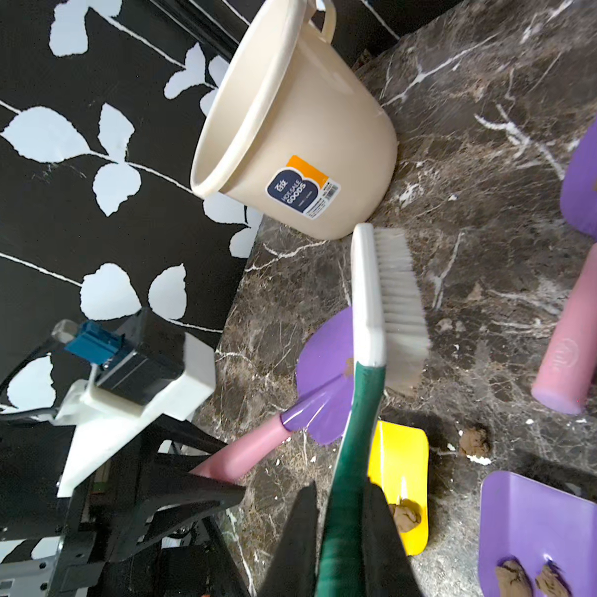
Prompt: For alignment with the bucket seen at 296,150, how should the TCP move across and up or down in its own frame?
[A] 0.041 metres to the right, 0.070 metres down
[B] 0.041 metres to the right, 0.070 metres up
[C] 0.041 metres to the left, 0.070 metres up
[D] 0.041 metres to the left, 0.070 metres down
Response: [C] 0.041 metres to the left, 0.070 metres up

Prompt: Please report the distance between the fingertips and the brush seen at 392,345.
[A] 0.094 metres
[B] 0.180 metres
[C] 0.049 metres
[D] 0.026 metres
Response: [C] 0.049 metres

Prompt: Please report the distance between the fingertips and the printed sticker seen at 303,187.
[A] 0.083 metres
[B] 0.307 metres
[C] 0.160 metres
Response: [B] 0.307 metres

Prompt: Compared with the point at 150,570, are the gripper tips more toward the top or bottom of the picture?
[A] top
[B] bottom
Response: [A] top

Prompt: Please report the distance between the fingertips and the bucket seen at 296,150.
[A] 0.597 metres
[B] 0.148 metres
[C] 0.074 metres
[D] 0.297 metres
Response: [D] 0.297 metres

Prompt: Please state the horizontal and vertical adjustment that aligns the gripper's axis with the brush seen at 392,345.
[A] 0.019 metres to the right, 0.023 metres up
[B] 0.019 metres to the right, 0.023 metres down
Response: [A] 0.019 metres to the right, 0.023 metres up

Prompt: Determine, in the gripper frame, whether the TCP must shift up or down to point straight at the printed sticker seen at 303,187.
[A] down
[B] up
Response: [B] up

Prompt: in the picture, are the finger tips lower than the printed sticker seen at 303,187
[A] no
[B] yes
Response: [B] yes

